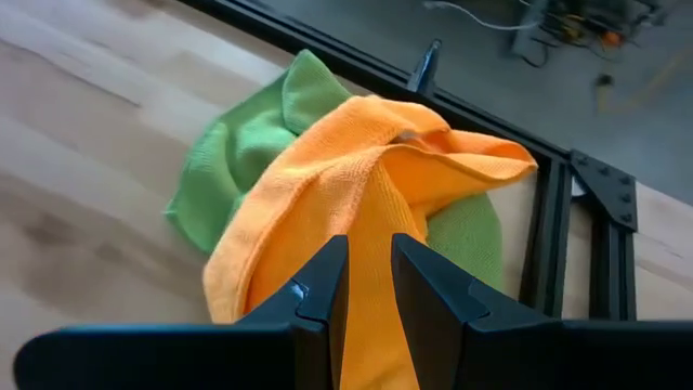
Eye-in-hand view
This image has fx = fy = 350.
Question: If the camera had to dodge the green towel at 236,147, which way should it dodge, right or left?
Answer: right

Question: To get the green towel at 236,147 out of the picture by the shortest sideways route, do I slide it right or left?
Answer: left

